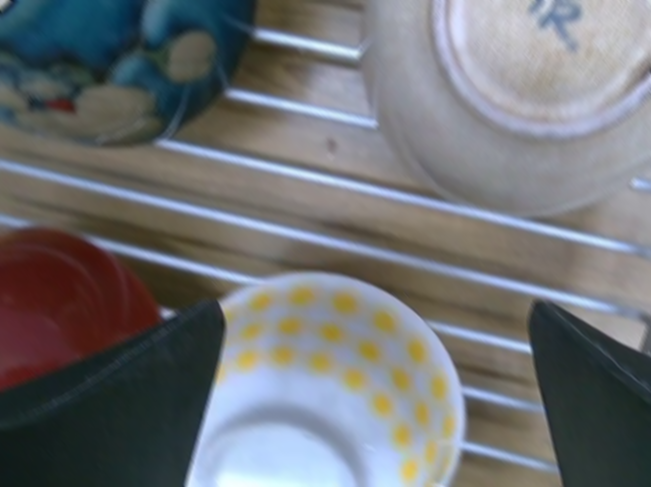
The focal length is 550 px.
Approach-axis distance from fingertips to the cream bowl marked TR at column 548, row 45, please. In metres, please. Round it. 0.04 meters
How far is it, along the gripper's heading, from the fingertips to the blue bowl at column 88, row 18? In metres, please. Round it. 0.06 meters
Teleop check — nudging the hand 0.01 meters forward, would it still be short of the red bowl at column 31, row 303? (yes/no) yes
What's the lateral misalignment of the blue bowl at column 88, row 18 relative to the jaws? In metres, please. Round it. left: 0.08 meters
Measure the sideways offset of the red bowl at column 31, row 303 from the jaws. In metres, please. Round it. left: 0.12 meters
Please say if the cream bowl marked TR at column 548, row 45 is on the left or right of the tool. right
